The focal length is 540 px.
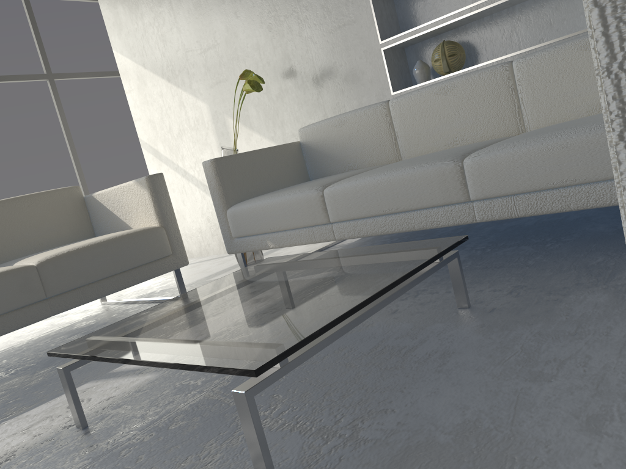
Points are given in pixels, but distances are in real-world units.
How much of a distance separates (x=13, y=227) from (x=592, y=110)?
2.48m

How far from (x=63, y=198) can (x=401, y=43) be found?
72.1 inches

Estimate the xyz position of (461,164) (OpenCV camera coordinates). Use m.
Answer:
(0.46, -0.22, 1.67)

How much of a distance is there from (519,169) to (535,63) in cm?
69

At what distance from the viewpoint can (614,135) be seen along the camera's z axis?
0.35 metres

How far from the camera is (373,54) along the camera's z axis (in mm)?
2693

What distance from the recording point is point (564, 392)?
88cm

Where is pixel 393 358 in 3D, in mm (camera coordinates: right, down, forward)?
(179, 275, 1206)

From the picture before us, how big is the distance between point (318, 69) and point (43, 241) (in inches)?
64.8

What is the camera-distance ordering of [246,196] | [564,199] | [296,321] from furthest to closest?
[246,196]
[564,199]
[296,321]

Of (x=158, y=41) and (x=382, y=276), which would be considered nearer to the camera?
(x=382, y=276)

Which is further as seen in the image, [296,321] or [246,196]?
[246,196]

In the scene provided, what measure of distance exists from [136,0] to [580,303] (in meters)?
3.54

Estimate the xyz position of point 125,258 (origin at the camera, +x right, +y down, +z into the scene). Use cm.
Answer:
(-78, 10, 225)

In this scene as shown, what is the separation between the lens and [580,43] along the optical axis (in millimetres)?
1909

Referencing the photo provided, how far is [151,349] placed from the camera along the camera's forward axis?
1059mm

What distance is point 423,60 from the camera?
2.76 metres

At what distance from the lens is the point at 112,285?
221 cm

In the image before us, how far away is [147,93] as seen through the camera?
3.90m

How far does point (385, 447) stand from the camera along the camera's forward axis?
860 millimetres

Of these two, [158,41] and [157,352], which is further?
[158,41]

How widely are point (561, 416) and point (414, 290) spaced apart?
878 mm

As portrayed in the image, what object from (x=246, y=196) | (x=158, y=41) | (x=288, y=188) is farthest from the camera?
(x=158, y=41)
